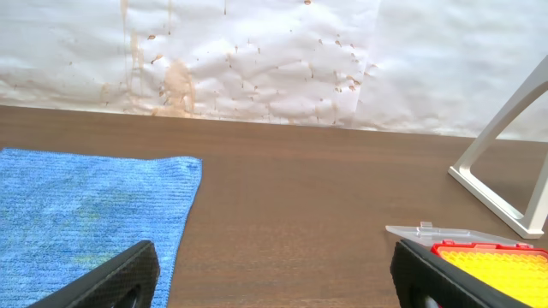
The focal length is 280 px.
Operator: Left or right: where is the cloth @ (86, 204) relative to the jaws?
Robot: Left.
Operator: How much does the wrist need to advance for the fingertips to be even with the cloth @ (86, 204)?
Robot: 19.1 cm.
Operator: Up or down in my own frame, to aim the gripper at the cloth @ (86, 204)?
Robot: Down.
